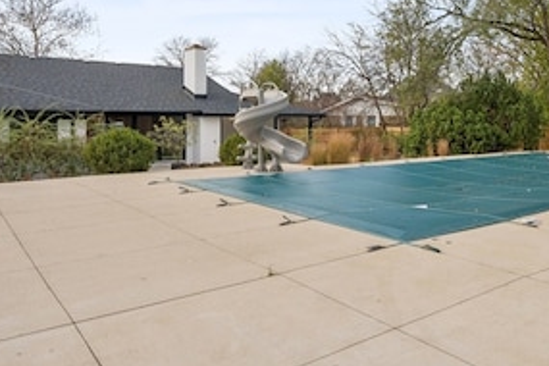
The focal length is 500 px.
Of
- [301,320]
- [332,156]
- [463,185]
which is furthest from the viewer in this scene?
[332,156]

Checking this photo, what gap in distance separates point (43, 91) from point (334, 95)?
16679mm

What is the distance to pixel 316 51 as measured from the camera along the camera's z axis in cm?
2819

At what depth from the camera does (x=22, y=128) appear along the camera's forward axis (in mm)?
12187

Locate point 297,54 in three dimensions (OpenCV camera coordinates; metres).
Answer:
(1.58, -8.08, 31.43)

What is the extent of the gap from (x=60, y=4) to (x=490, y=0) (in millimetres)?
19634

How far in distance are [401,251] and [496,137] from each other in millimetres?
11224

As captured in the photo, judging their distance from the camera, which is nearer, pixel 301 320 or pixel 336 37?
pixel 301 320

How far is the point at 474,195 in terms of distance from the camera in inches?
260

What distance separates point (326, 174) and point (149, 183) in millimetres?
3006

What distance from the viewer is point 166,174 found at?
1065cm

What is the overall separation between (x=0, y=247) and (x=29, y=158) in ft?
24.0

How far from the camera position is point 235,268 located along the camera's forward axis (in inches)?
159

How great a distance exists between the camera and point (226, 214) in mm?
6151

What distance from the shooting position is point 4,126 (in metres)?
12.1

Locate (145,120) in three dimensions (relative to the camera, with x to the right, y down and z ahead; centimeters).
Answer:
(-455, -249, 2055)

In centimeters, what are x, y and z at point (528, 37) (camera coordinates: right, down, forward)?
(910, -520, 1613)

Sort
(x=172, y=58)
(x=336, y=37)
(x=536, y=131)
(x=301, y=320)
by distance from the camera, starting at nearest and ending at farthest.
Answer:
(x=301, y=320), (x=536, y=131), (x=336, y=37), (x=172, y=58)

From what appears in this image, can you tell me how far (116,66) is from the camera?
22.6 m

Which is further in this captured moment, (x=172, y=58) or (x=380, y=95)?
(x=172, y=58)

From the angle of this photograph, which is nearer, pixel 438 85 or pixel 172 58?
pixel 438 85

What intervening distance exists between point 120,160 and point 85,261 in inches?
300

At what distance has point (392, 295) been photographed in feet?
10.4
